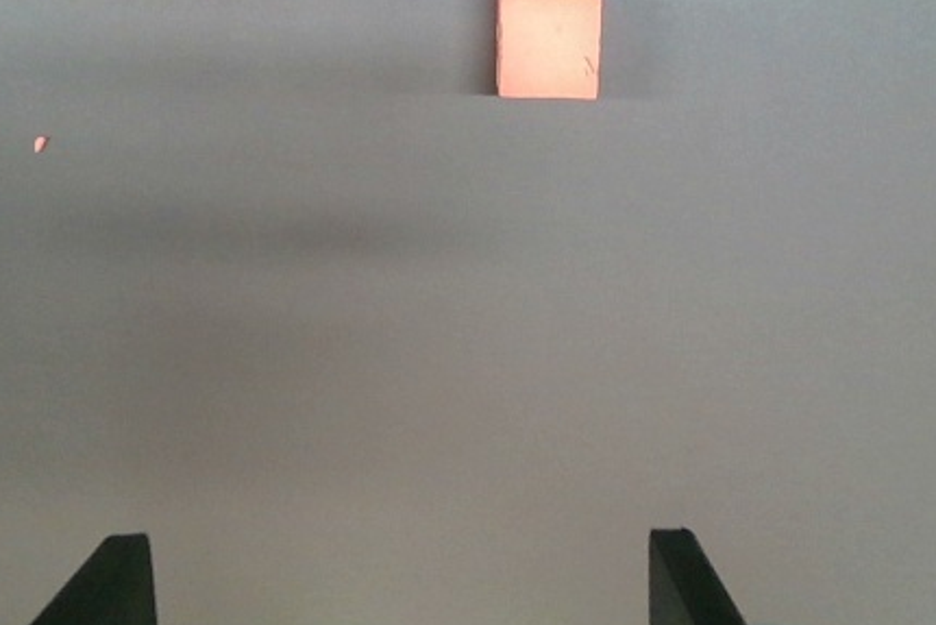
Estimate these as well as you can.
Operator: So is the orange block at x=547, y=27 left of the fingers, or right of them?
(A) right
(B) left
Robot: A
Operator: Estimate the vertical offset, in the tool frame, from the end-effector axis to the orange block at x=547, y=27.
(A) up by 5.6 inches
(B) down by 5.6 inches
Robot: A
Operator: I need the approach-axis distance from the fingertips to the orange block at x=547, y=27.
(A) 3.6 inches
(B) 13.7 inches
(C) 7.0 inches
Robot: B
